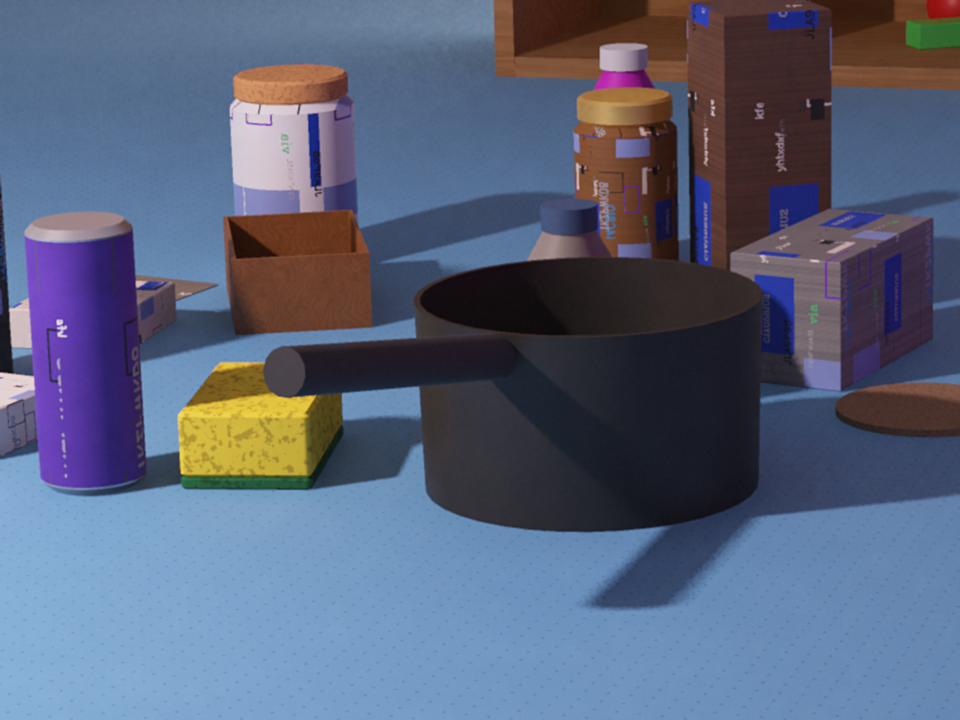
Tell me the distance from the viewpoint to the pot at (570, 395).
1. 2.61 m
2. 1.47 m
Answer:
2. 1.47 m
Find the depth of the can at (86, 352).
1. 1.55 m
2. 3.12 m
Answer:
1. 1.55 m
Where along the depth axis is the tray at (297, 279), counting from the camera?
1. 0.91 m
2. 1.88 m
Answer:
2. 1.88 m
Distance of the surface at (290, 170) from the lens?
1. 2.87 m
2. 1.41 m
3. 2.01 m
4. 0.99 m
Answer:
3. 2.01 m
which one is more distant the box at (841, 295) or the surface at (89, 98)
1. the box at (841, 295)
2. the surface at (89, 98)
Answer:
2. the surface at (89, 98)
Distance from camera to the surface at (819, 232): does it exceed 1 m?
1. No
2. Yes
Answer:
2. Yes
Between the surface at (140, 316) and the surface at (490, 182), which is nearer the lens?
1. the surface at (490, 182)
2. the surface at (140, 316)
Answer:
2. the surface at (140, 316)
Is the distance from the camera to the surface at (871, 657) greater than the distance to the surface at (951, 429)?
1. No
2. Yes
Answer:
1. No
